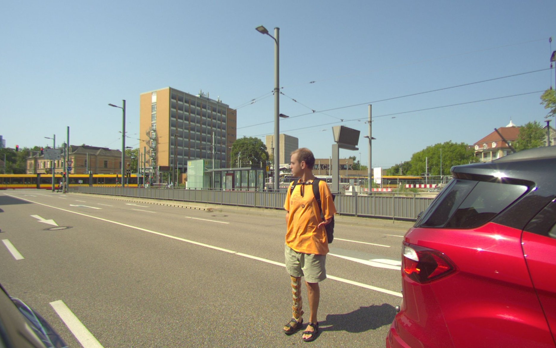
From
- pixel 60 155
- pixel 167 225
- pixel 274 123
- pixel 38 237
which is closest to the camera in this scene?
pixel 38 237

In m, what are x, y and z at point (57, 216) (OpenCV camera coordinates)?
(-9.78, 1.82, 13.09)

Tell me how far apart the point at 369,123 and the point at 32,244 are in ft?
67.2

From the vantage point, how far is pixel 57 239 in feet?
25.4

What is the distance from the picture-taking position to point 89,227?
9574 mm

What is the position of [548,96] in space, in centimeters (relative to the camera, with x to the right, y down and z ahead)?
(4182, -1160, 4656)

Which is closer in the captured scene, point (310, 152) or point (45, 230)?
point (310, 152)

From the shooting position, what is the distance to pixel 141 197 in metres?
24.5

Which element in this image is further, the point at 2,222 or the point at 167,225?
the point at 2,222

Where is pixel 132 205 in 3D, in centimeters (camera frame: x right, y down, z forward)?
(-1049, 218, 2138)

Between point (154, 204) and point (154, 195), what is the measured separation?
1.49 meters

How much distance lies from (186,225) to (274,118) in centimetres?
675

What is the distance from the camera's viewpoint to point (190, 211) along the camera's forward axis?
55.0 ft

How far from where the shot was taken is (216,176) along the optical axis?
40.2 metres

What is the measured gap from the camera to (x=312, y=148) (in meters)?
2.65

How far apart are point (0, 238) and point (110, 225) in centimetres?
276

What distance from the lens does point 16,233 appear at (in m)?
8.69

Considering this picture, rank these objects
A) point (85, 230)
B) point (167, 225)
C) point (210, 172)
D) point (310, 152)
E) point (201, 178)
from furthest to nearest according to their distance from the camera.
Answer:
1. point (201, 178)
2. point (210, 172)
3. point (167, 225)
4. point (85, 230)
5. point (310, 152)

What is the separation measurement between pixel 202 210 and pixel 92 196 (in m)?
22.3

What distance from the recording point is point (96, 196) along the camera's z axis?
31.9 metres

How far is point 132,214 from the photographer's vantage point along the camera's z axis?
1431 cm

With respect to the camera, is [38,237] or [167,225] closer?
[38,237]

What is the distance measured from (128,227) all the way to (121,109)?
73.7ft
